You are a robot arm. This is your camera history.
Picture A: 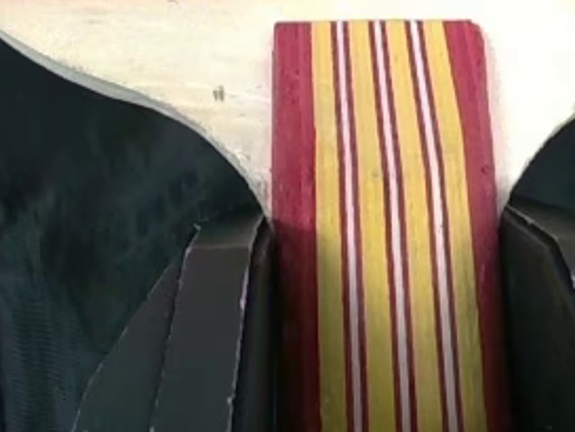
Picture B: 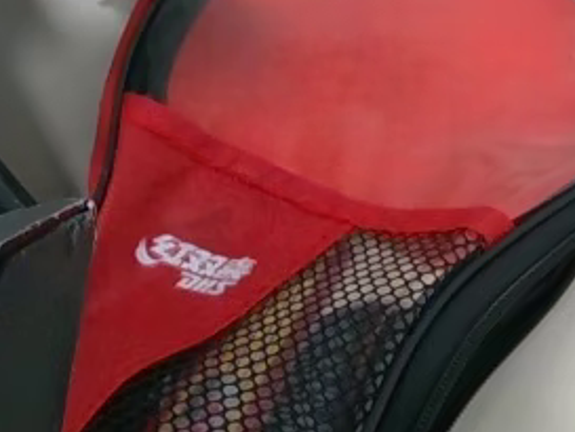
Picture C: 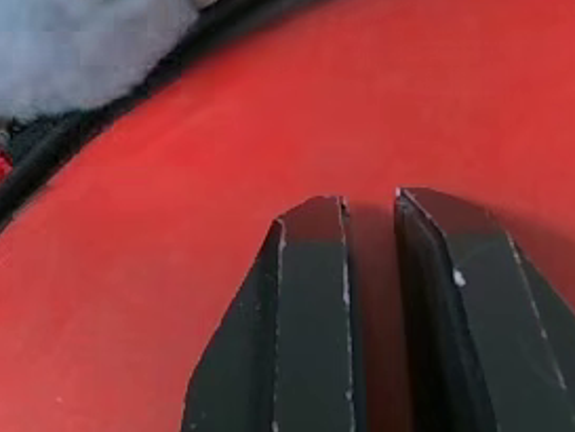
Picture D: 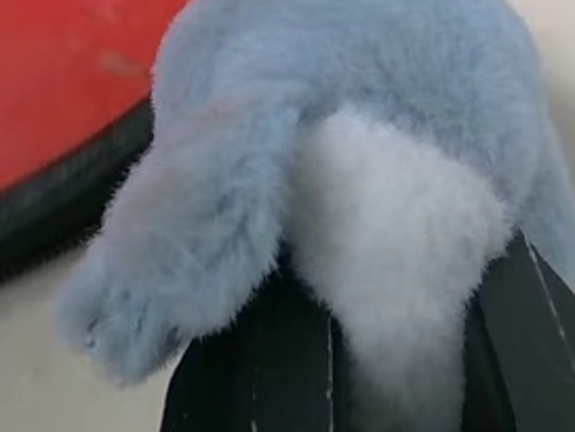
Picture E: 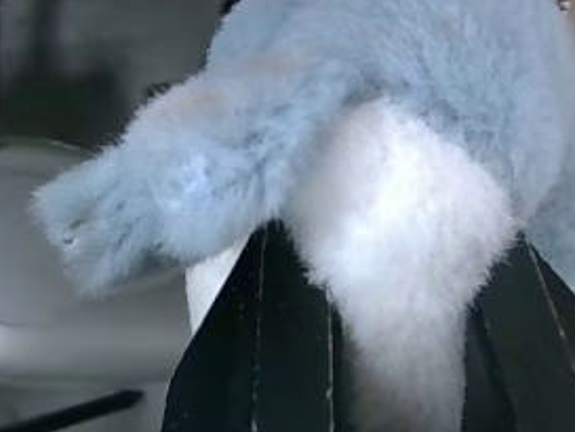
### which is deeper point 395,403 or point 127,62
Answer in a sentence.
Of point 395,403 and point 127,62, the camera is farther from point 127,62.

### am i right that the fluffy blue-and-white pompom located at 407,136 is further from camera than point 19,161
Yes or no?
no

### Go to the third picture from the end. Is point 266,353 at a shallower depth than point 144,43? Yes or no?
yes

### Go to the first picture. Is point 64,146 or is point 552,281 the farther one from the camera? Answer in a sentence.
Of the pair point 64,146 and point 552,281, the one farther out is point 64,146.

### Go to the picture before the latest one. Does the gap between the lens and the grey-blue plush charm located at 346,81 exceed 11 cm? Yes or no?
no

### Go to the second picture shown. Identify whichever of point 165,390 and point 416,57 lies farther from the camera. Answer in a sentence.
In terms of distance to the camera, between point 165,390 and point 416,57 the larger belongs to point 416,57.

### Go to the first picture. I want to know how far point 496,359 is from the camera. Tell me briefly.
Point 496,359 is at a depth of 8.7 cm.

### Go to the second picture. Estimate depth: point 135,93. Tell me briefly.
Point 135,93 lies at roughly 25.3 cm from the camera.

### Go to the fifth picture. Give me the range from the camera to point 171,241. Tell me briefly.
The depth of point 171,241 is 7.0 cm.

